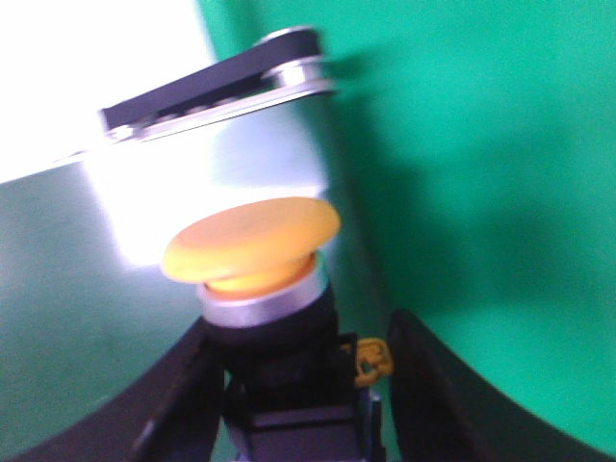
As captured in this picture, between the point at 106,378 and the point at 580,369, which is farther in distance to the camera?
the point at 580,369

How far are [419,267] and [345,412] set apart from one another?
16.9 cm

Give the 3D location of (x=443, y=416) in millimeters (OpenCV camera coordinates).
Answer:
(20, 29, 70)

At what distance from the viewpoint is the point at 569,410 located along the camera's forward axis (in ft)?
0.798

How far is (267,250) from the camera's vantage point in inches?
3.66

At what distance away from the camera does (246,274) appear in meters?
0.093

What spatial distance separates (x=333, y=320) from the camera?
0.101m

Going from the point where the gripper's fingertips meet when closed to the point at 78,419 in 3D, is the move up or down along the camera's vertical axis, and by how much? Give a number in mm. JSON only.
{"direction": "down", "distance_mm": 59}

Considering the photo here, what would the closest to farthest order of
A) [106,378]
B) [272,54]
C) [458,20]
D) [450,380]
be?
1. [450,380]
2. [272,54]
3. [106,378]
4. [458,20]

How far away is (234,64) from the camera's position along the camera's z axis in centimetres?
19.9

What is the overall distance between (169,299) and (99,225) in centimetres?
4.5

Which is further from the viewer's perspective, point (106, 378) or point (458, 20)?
point (458, 20)

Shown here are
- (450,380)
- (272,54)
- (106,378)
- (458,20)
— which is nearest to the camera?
(450,380)

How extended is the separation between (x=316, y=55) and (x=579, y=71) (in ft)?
0.438

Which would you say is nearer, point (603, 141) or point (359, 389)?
point (359, 389)

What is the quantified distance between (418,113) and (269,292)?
0.175 metres

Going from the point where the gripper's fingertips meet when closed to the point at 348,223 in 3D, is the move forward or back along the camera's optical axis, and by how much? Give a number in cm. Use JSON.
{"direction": "forward", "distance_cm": 7.3}

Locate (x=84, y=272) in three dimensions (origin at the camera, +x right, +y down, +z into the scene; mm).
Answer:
(-97, 23, 210)

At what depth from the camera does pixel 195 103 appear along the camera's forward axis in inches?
8.07

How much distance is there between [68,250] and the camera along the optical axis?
21.1 centimetres

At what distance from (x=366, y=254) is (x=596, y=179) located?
0.417 ft

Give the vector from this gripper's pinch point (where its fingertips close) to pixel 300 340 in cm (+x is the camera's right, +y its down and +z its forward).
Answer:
(-0.4, -0.8, -2.2)

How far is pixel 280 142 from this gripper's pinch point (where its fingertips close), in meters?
0.098

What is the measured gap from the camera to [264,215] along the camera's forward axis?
0.353 feet

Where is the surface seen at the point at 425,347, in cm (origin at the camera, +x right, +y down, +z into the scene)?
(2.3, 2.5, 9.1)

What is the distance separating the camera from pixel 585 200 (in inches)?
9.16

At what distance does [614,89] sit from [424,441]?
228mm
